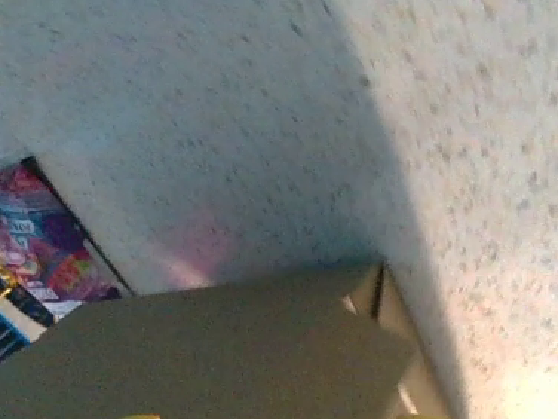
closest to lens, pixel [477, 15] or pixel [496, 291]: Pixel [477, 15].
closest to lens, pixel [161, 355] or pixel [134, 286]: Pixel [161, 355].
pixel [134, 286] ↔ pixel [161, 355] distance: 21.5 cm.
